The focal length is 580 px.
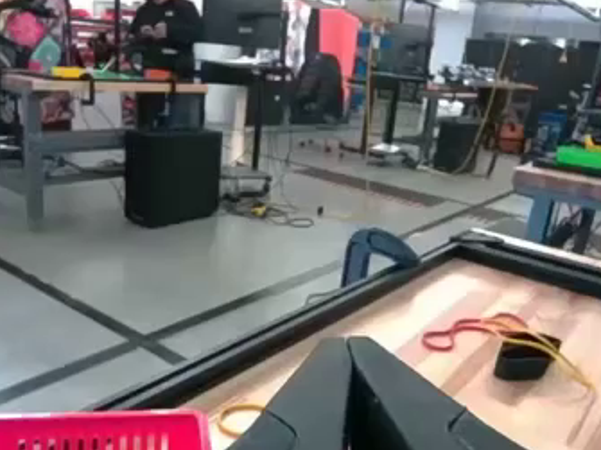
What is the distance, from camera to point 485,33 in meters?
5.181

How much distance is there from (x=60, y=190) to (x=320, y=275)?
85.45 inches

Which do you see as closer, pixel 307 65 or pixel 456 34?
pixel 307 65

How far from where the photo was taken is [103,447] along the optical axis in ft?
0.936

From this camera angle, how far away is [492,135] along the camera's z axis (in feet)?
17.461

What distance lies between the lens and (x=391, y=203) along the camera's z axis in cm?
460.4

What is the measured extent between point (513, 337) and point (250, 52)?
4.239m

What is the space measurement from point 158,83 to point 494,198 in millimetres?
3033

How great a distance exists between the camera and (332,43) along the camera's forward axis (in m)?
5.085

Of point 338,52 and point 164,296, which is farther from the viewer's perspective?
point 338,52

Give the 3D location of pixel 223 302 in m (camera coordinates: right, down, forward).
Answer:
(-0.362, 0.362, 2.706)

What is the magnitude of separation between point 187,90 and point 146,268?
111.7cm

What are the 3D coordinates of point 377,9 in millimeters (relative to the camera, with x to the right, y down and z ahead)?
(654, -1825, 5077)

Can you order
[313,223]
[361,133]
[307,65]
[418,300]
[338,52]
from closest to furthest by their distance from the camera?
1. [418,300]
2. [313,223]
3. [307,65]
4. [338,52]
5. [361,133]

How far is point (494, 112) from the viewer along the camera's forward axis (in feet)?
17.194

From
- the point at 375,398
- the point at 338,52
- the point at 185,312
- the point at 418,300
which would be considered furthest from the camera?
the point at 338,52

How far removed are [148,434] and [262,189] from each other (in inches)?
167.68

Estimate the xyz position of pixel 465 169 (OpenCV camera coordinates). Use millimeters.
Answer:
(1550, -518, 5527)

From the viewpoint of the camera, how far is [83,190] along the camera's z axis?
4.263m

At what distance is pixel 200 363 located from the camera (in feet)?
1.408

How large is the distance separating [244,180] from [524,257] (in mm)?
3852

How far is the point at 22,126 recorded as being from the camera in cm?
340.0

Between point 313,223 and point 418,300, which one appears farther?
point 313,223
